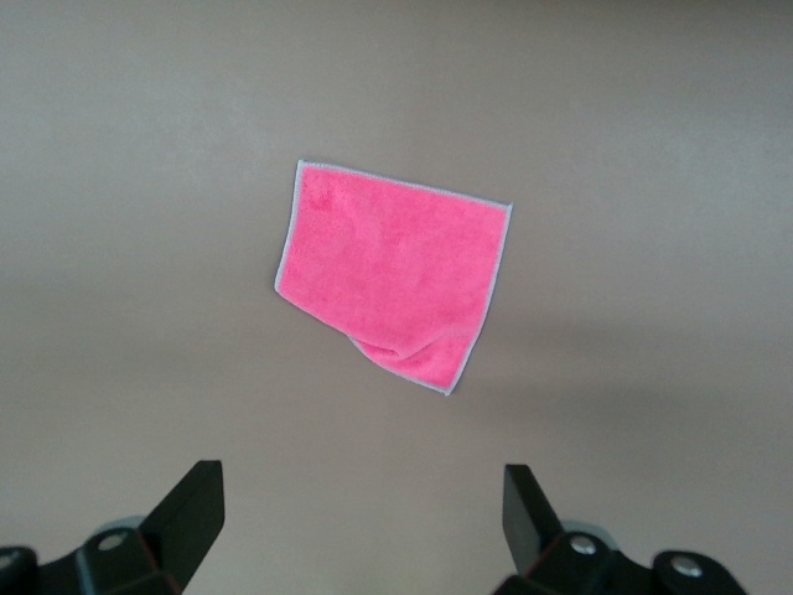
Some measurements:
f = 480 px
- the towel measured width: 24.3 centimeters
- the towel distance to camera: 54.7 centimeters
